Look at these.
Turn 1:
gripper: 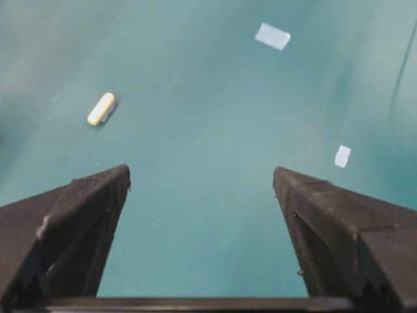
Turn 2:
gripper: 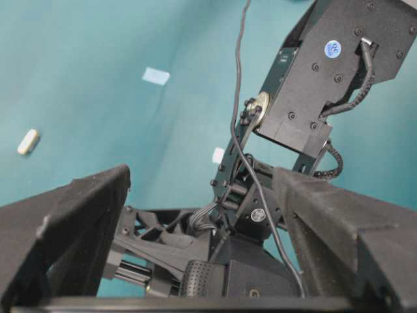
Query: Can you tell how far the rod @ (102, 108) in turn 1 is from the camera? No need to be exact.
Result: Maybe 11 inches.
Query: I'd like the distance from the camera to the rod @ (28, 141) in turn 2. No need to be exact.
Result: 16 inches, roughly.
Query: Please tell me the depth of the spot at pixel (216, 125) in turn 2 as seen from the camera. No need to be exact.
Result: I'd say 19 inches.
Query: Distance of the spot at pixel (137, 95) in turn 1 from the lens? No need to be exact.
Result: About 12 inches from the camera.
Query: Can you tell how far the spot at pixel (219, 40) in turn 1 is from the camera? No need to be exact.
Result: 13 inches from the camera.
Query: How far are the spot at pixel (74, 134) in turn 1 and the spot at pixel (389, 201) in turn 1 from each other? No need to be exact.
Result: Looks like 10 inches.
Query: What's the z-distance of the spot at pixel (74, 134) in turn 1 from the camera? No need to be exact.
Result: The depth is 11 inches.
